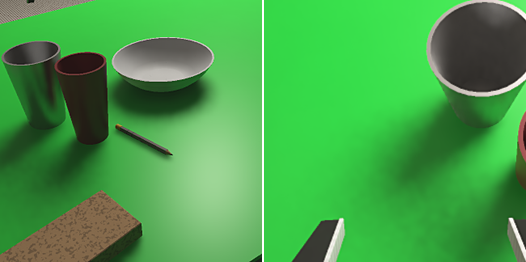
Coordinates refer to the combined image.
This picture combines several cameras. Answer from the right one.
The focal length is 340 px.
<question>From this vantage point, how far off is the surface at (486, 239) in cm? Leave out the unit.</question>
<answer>30.3</answer>
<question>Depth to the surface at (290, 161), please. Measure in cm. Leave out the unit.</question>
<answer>37.1</answer>
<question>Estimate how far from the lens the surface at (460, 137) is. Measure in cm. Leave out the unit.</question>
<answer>33.5</answer>
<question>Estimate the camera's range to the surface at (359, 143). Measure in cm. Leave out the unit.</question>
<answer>35.9</answer>
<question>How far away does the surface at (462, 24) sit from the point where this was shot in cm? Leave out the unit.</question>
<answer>26.8</answer>
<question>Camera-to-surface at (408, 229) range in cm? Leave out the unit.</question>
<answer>32.2</answer>
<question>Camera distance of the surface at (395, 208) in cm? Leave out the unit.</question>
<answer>33.0</answer>
